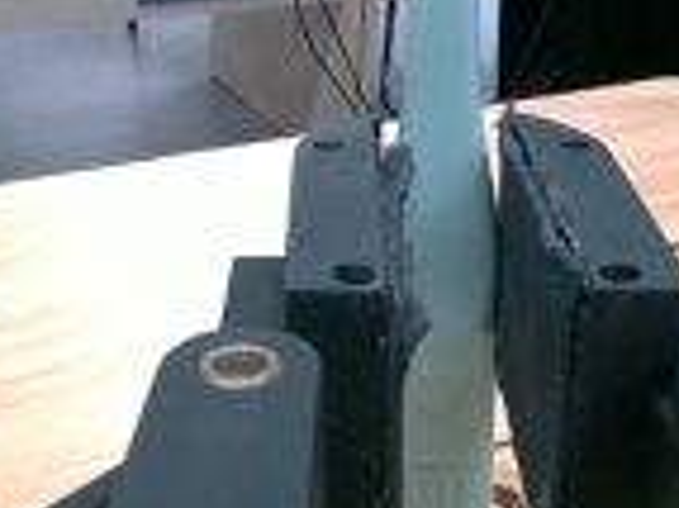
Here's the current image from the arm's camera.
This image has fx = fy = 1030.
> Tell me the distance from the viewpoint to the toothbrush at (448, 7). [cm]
10.2
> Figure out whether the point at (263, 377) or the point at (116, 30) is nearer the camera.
point at (263, 377)
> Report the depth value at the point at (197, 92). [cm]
205.8
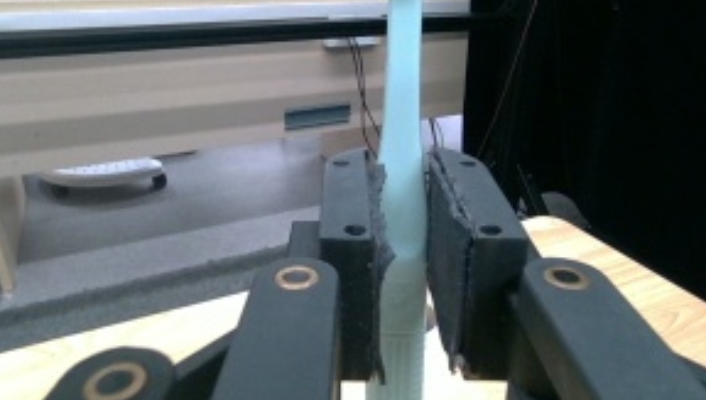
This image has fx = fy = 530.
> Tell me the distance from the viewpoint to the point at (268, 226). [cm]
168.9
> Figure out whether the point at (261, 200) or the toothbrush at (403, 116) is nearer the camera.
toothbrush at (403, 116)
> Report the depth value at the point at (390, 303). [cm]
10.8
